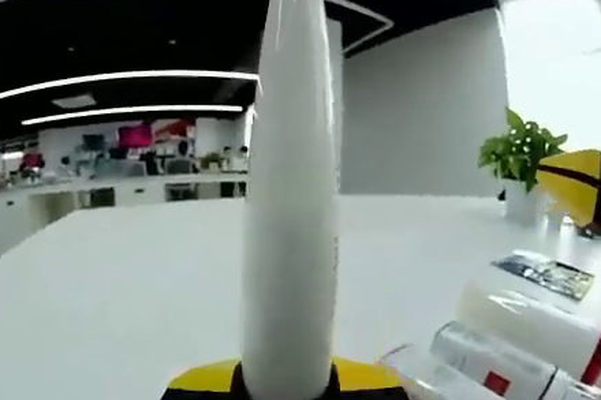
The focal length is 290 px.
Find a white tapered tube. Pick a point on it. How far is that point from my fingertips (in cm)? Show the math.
Where the fingertips would meet: at (272, 341), depth ≈ 12.4 cm
White tapered tube: at (288, 269), depth ≈ 8.0 cm
Forward = object depth − fingertip depth = 8.0 − 12.4 = -4.4 cm
Right of the fingertips ≈ 0.6 cm
Down from the fingertips ≈ -3.9 cm
Distance = √(forward² + right² + down²) = √((-4.4)² + 0.6² + (-3.9)²) = 5.9 cm
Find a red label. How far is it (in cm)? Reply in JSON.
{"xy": [496, 382], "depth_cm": 10.4}
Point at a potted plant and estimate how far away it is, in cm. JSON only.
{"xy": [514, 153], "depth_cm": 70.0}
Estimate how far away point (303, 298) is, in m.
0.080
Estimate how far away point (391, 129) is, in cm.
312.0
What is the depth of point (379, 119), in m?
3.282
